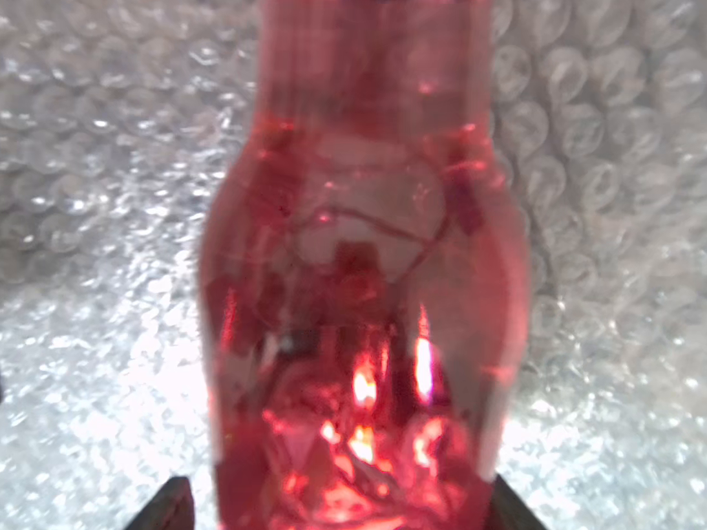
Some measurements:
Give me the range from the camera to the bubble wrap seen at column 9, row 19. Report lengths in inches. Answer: 3.9 inches
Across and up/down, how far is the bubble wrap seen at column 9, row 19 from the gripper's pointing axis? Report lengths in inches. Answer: 2.9 inches to the left and 3.4 inches up
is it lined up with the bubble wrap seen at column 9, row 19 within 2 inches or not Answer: nope
